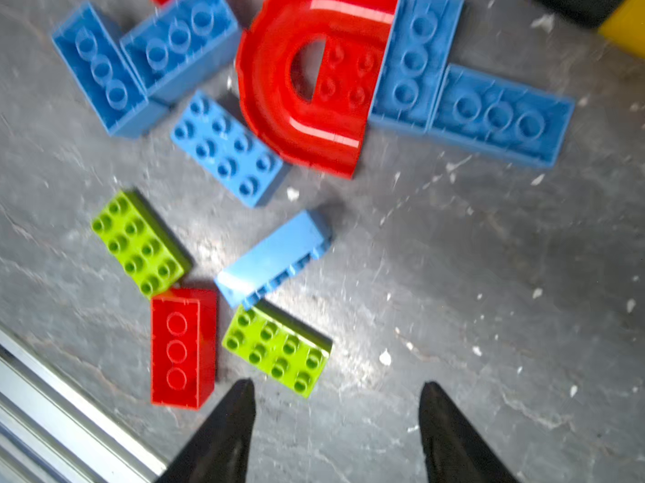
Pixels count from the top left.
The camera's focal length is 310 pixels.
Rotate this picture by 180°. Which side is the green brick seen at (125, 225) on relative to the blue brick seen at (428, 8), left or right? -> Right.
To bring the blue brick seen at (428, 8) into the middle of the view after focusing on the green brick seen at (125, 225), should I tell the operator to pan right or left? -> Right.
